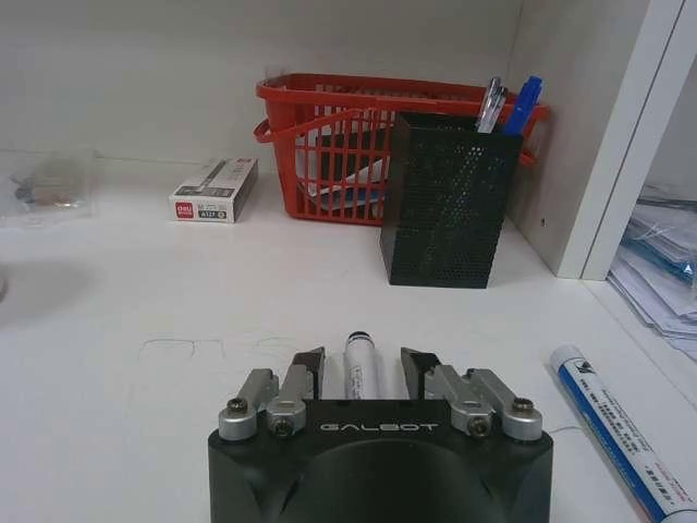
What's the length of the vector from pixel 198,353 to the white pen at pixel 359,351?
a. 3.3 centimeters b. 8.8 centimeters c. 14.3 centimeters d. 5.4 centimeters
b
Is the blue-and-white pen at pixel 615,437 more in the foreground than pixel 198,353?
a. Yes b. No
a
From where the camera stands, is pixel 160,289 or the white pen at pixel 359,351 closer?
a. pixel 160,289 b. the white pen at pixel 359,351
b
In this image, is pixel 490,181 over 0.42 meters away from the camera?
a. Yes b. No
b
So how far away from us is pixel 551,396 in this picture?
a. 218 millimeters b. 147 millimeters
a
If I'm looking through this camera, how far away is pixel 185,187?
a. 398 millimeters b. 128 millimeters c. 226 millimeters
a
